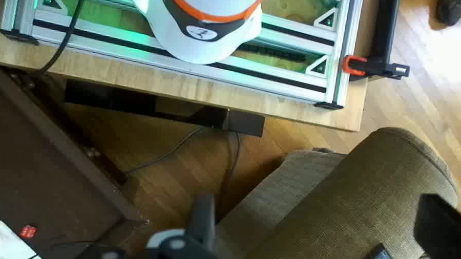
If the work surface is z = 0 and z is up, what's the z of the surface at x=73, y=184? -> Approximately 0.0 centimeters.
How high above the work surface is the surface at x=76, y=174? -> Approximately 0.0 centimeters.
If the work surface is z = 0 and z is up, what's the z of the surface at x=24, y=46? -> Approximately 6.0 centimeters.
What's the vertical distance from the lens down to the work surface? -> Approximately 66.1 centimeters.
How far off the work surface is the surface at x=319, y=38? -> Approximately 9.2 centimeters.
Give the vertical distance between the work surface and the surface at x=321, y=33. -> Approximately 9.5 centimeters.
